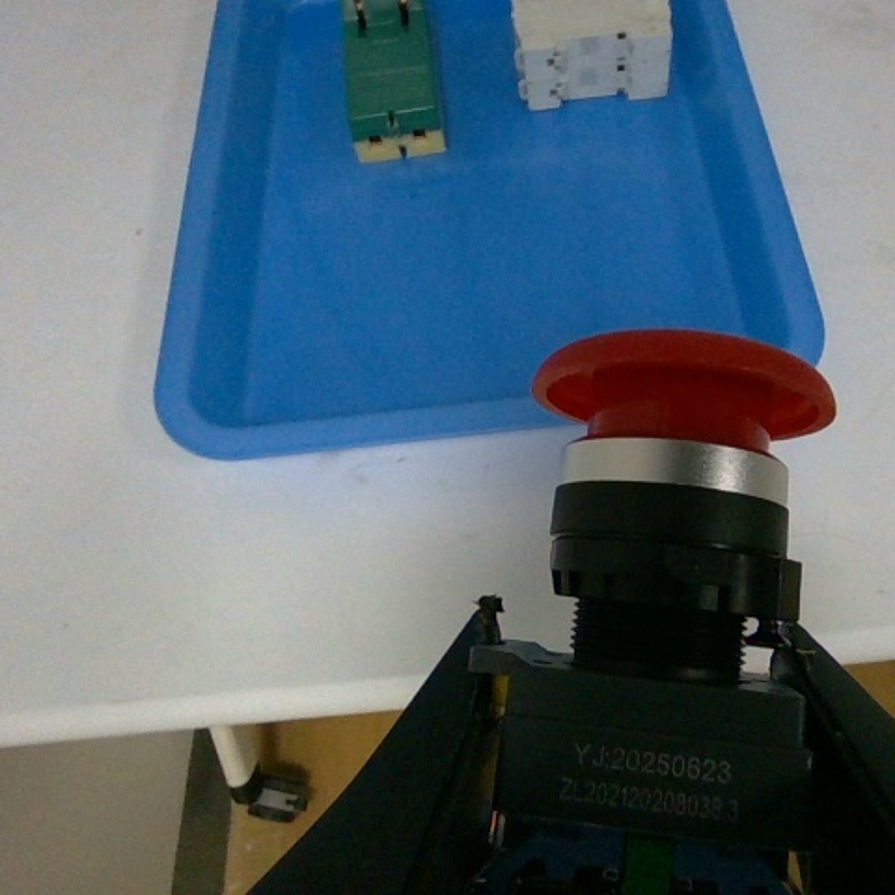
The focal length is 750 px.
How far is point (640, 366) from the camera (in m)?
0.08
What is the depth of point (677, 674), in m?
0.08
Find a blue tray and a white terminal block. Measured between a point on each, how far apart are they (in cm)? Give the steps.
Blue tray: pixel (357, 302), depth ≈ 33.5 cm
White terminal block: pixel (580, 47), depth ≈ 35.2 cm
Difference in the image plane ≈ 16.1 cm
Depth difference = 35.2 - 33.5 = 1.7 cm
Straight-line distance = sqrt(difference in the image plane^2 + depth difference^2) = sqrt(16.1^2 + 1.7^2) = 16.2 cm
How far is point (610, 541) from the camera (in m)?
0.08
